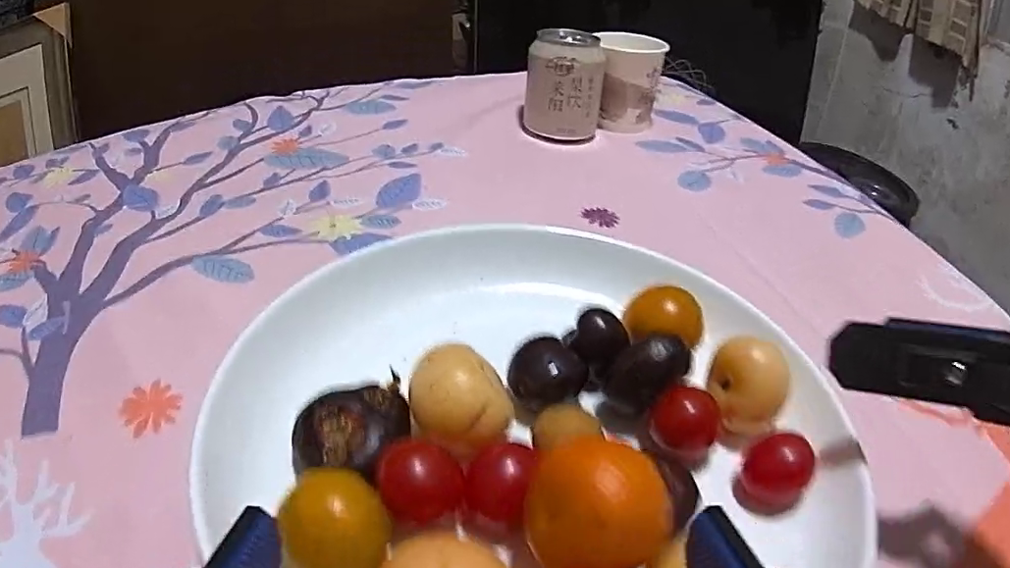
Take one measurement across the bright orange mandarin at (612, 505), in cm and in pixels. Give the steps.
Actual span ~ 4.4 cm
Edge pixels: (524, 505), (672, 505)
Span in the image = 672 - 524 = 148 px
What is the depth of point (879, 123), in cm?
130.9
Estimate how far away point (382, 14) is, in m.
1.118
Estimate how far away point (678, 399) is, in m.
0.226
